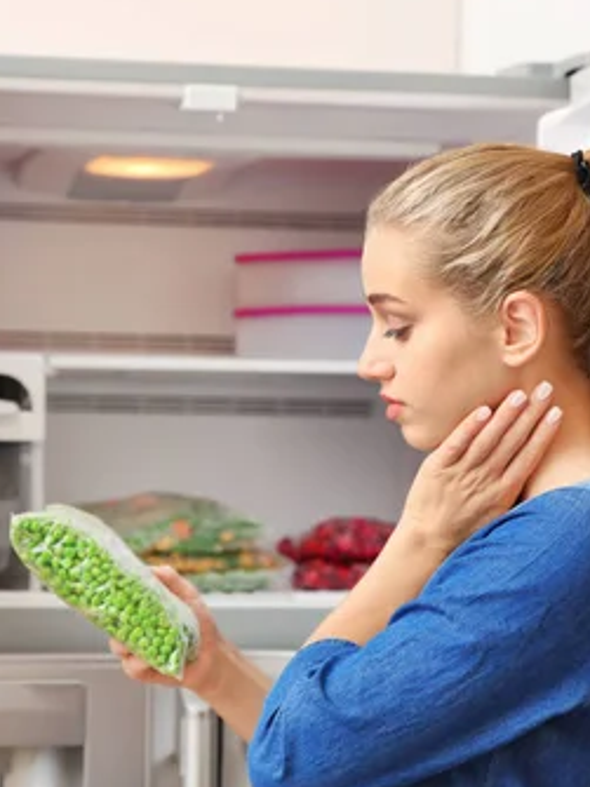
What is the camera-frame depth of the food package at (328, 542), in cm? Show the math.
Opposite edges: (279, 540), (387, 540)
Real size parallel to the image plane ≈ 12.3 cm
Size in the image = 387 - 279 = 108 px
Focal length ≈ 1750 px
Depth = focal length * real size / size in the image = 1750 * 12.3 / 108 = 199.3 cm
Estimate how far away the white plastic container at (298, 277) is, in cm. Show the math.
Opposite edges: (235, 280), (360, 275)
Real size parallel to the image plane ≈ 15.0 cm
Size in the image = sqrt((360 - 235)^2 + (280 - 275)^2) = 125 px
Depth = focal length * real size / size in the image = 1750 * 15.0 / 125 = 210.0 cm
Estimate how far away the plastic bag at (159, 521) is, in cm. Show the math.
Opposite edges: (78, 505), (263, 537)
Real size parallel to the image plane ≈ 20.6 cm
Size in the image = sqrt((263 - 78)^2 + (537 - 505)^2) = 188 px
Depth = focal length * real size / size in the image = 1750 * 20.6 / 188 = 191.8 cm
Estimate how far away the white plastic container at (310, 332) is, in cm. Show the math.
Opposite edges: (235, 332), (368, 332)
Real size parallel to the image plane ≈ 16.0 cm
Size in the image = 368 - 235 = 133 px
Depth = focal length * real size / size in the image = 1750 * 16.0 / 133 = 210.5 cm
